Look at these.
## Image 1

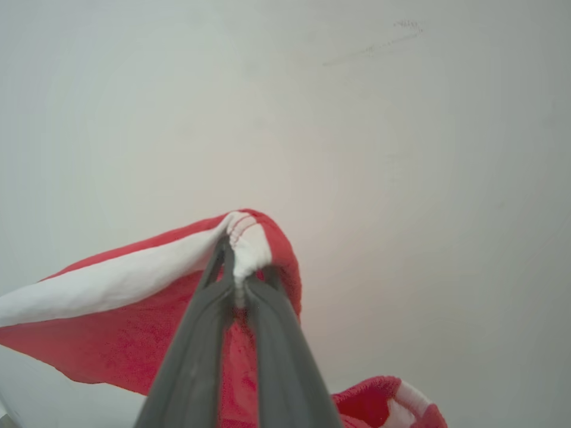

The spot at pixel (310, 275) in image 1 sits 364 millimetres from the camera.
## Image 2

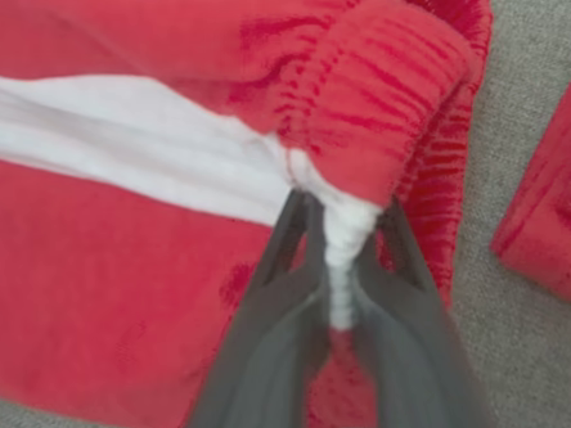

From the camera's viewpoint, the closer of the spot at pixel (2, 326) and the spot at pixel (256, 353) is the spot at pixel (256, 353).
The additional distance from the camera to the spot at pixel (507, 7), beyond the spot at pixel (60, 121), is 31 millimetres.
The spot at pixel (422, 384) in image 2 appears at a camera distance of 67 millimetres.
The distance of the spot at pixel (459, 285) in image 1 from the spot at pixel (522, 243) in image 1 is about 66 millimetres.
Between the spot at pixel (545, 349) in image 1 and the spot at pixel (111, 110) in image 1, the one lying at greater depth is the spot at pixel (111, 110) in image 1.
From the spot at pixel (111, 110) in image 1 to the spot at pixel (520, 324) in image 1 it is 551 millimetres.
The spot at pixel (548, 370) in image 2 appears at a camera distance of 125 millimetres.
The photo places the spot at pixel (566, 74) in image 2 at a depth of 142 millimetres.
